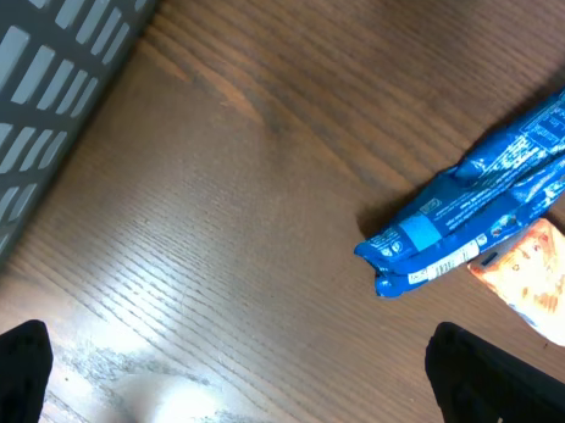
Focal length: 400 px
The distance separating the packet at x=483, y=199 from the fingertips is 228 mm.
